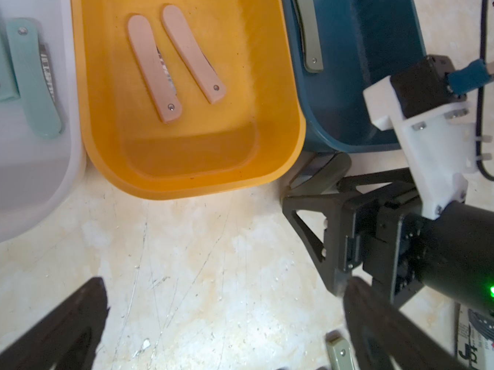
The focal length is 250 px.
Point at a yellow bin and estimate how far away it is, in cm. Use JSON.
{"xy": [233, 144], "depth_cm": 24.7}
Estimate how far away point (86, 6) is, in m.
0.178
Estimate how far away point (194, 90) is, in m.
0.245
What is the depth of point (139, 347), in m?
0.199
